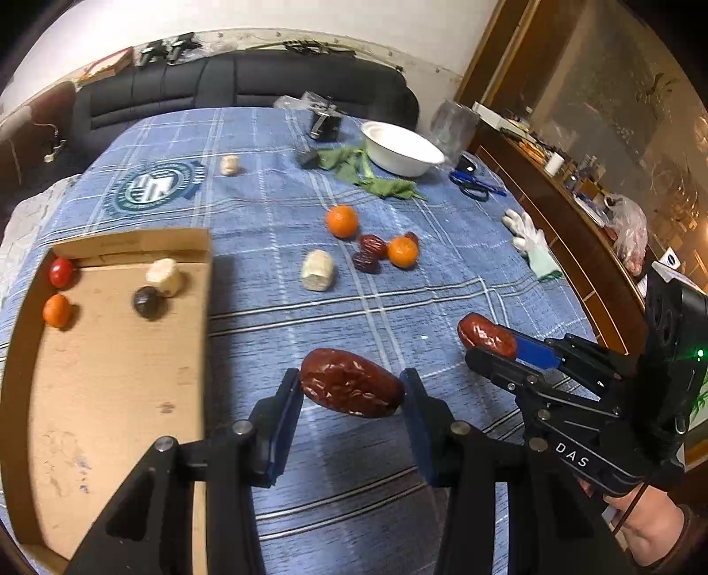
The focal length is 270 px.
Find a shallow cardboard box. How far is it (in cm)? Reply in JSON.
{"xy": [133, 360], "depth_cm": 15.5}
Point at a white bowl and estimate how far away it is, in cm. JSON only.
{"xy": [397, 158], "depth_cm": 36.2}
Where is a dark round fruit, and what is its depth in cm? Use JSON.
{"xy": [146, 300], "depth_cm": 16.6}
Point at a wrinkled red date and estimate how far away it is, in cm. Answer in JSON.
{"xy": [337, 380], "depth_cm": 10.3}
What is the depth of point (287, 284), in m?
0.235
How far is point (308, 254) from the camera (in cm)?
26.0
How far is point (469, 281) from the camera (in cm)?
29.1
